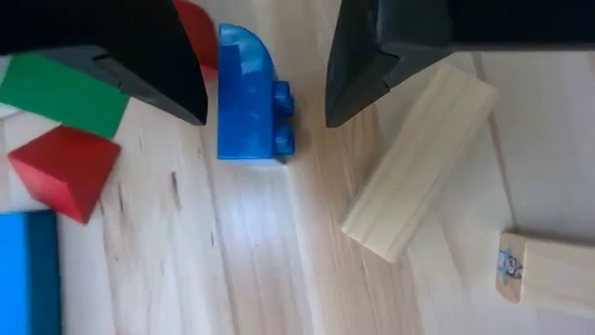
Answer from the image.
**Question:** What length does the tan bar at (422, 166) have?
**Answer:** about 7.6cm

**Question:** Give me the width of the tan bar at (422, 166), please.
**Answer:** about 2.3cm

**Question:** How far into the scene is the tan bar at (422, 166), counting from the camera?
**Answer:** about 11.2cm

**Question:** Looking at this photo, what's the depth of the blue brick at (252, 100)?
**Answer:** about 9.7cm

